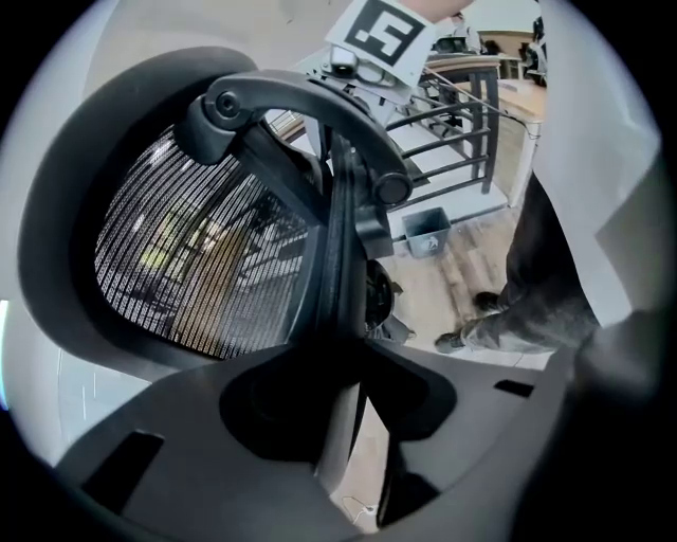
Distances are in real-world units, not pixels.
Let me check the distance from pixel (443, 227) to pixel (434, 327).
618 millimeters or so.
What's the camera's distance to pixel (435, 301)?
It's roughly 902 millimeters from the lens.
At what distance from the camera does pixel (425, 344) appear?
I'd say 829 millimeters.
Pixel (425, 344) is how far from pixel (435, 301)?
Somewhere around 274 millimeters.
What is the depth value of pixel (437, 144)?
Maybe 716 millimeters.
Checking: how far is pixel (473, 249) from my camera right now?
It's about 893 millimeters away.
